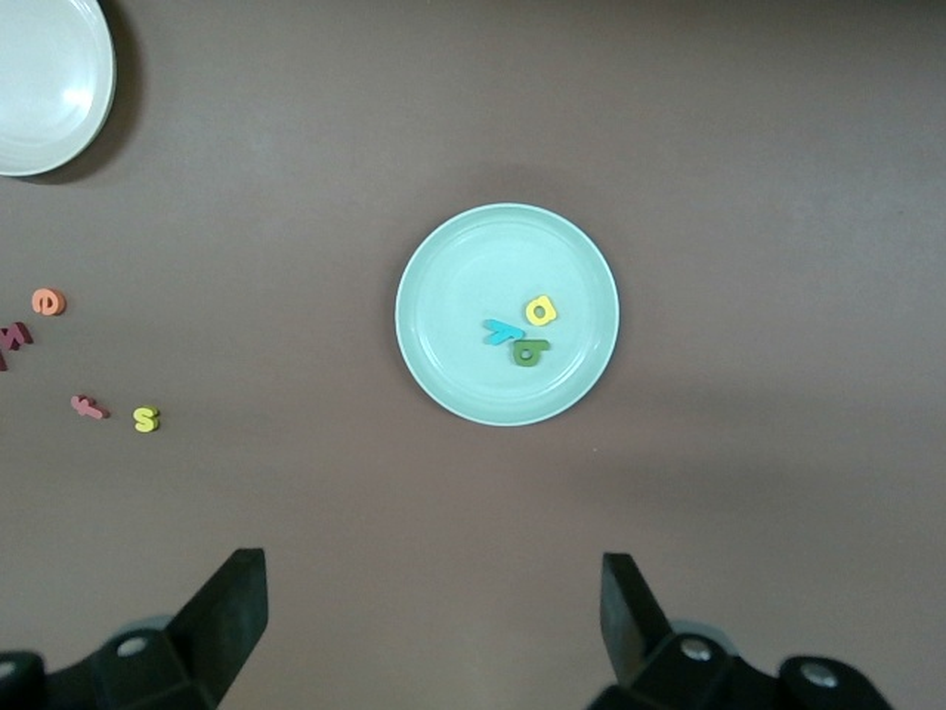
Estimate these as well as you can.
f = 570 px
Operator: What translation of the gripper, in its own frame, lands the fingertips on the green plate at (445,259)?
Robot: left: 1.4 centimetres / up: 10.6 centimetres / forward: 36.7 centimetres
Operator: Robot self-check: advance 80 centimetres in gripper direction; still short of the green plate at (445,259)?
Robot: no
